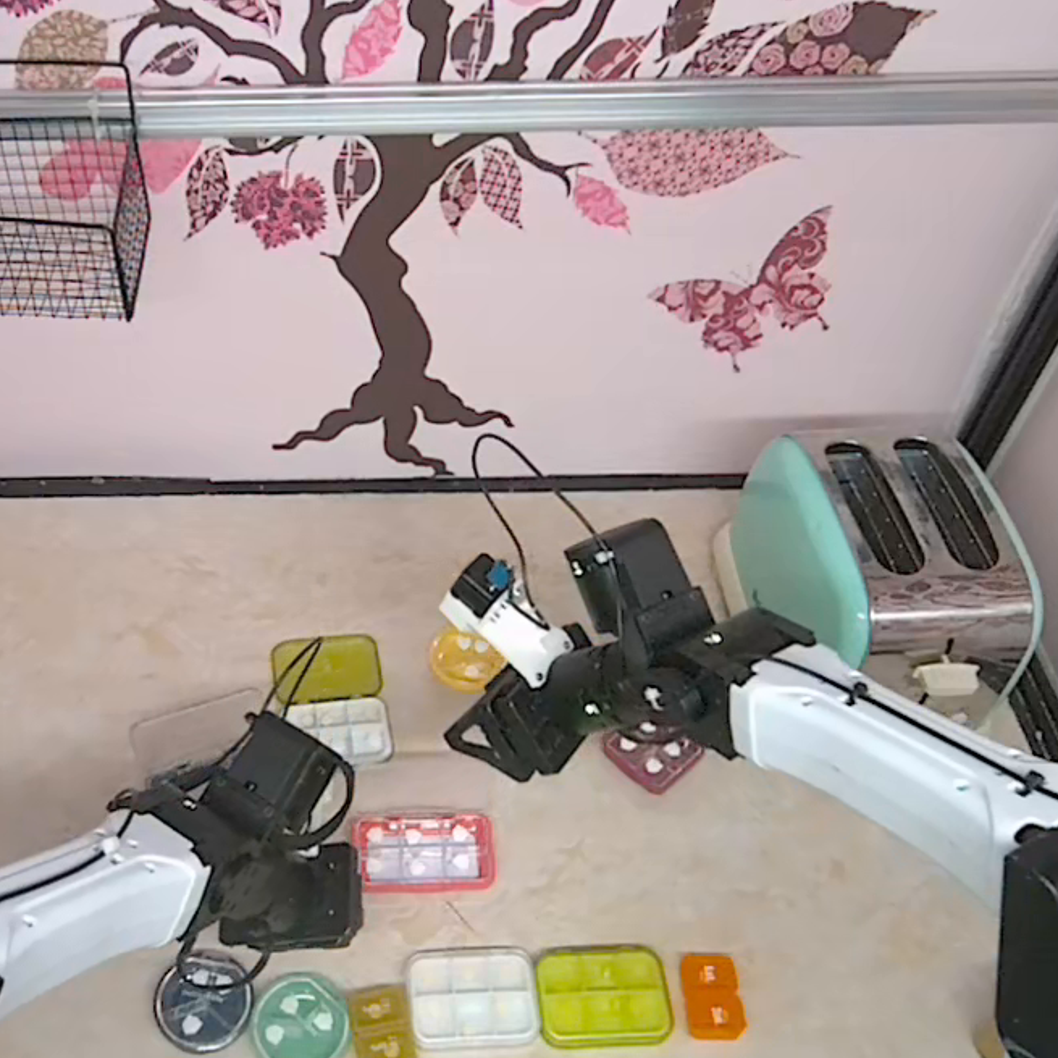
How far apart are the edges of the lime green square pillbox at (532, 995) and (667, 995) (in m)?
0.10
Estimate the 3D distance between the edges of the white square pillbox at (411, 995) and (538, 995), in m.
0.10
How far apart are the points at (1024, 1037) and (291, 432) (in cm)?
88.8
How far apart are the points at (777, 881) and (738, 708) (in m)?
0.39
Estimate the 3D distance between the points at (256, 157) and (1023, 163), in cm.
67.7
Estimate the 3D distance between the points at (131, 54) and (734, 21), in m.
0.47
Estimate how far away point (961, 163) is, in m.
1.03
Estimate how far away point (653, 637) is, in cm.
70.9
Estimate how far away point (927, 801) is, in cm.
54.1
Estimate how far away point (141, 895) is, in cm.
59.5
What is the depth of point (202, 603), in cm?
114.3
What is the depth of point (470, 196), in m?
1.05
